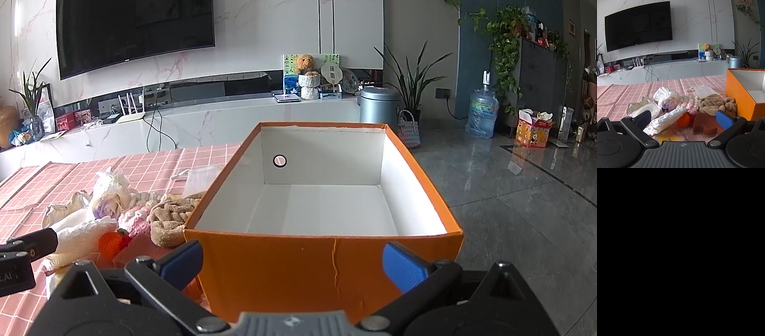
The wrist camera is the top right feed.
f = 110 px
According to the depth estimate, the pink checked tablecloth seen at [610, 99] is 509 mm from the camera.
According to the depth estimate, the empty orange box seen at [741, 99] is 265 mm from the camera.
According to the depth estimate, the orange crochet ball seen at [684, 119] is 293 mm from the camera.
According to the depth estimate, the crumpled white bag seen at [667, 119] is 241 mm from the camera.
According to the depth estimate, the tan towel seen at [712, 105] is 317 mm from the camera.
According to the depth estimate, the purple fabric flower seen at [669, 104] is 376 mm from the camera.
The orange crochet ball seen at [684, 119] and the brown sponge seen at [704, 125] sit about 61 mm from each other.
